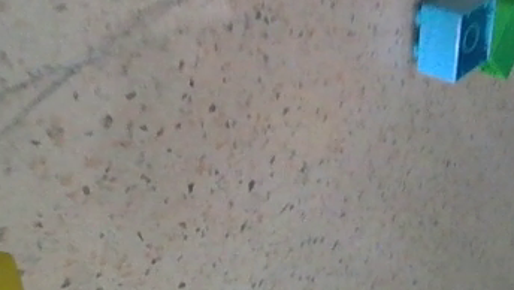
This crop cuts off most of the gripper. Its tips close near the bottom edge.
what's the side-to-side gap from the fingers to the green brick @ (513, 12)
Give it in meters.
0.104 m right
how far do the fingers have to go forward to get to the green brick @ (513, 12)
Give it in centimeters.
~21.1 cm
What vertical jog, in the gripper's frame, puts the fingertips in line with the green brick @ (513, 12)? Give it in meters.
0.035 m down
